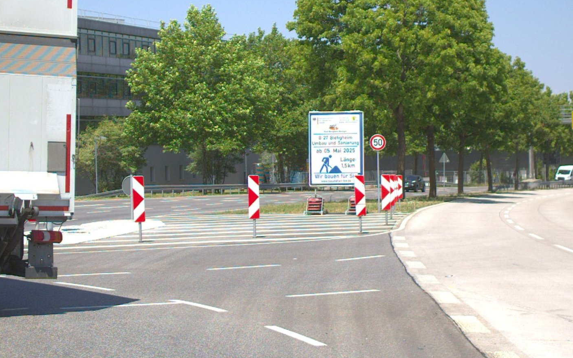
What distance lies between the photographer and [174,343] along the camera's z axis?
12096mm

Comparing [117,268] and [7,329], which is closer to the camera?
[7,329]

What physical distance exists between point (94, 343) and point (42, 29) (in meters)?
3.37

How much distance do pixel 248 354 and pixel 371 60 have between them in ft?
195

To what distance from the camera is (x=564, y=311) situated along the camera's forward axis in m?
15.5

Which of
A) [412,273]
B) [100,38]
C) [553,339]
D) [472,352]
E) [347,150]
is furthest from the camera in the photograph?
[347,150]

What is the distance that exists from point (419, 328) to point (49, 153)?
399 centimetres

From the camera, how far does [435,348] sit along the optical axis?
1198 centimetres

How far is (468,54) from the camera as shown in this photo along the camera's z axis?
69.5 meters

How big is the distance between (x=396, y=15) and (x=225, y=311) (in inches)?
2190

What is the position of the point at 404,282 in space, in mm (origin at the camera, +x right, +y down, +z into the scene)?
(1620, 1414, 19279)

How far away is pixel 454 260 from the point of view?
24328 mm

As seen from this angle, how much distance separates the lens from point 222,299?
1638 centimetres

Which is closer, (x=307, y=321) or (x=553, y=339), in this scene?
(x=553, y=339)

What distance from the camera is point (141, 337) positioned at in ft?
41.1

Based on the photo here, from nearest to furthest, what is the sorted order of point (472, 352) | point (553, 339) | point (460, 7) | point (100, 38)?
point (472, 352) → point (553, 339) → point (100, 38) → point (460, 7)

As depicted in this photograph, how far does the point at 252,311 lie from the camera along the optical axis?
15.1 m

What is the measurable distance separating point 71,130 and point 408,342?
13.1 feet

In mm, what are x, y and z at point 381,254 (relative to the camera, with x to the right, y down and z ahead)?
(1722, 1374, 25475)

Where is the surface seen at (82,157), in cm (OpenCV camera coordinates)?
(-202, -21, 1379)

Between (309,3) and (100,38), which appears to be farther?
(309,3)

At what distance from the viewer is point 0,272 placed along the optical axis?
1348cm

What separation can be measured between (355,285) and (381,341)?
624 centimetres
